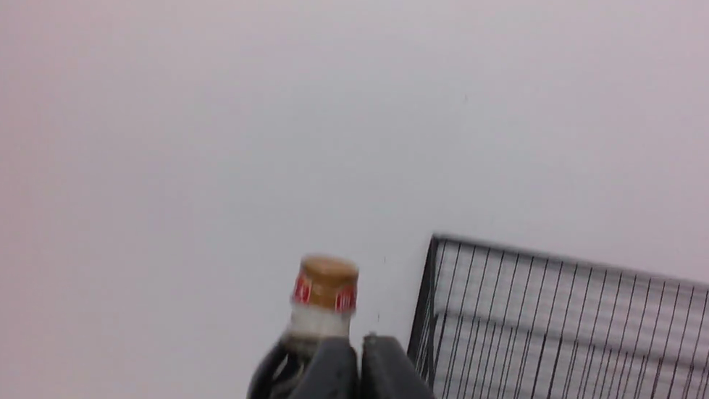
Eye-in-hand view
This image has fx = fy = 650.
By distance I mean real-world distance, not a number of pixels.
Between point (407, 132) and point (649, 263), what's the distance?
Roughly 25 centimetres in a straight line.
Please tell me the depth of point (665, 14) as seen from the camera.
56 centimetres or so.
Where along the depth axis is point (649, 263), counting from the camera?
It's roughly 59 centimetres from the lens.
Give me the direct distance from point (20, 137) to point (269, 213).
~22 centimetres
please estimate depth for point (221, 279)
Depth: 57 centimetres.
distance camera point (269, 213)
About 57 centimetres.
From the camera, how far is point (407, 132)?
Its depth is about 56 centimetres.
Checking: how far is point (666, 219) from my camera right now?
That's 58 centimetres.
